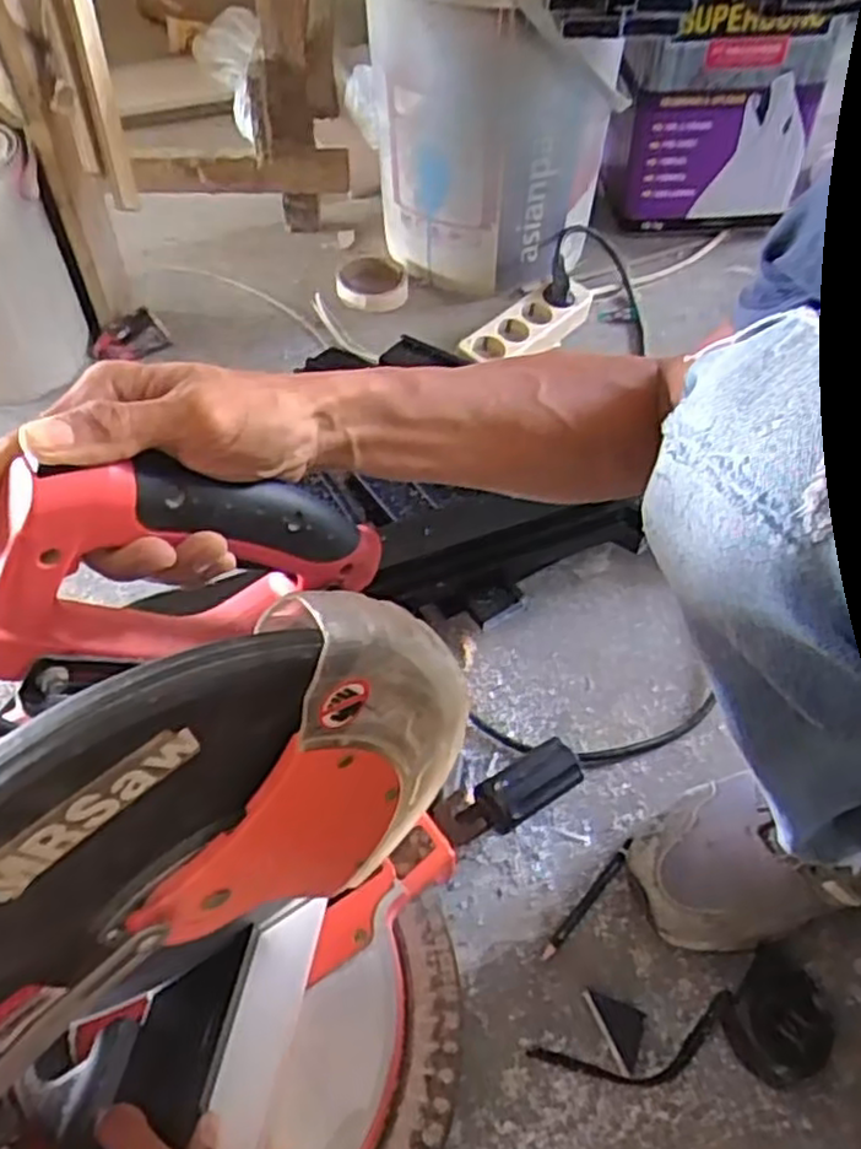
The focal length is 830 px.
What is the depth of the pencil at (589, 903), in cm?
59.7
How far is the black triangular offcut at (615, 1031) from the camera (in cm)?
53.9
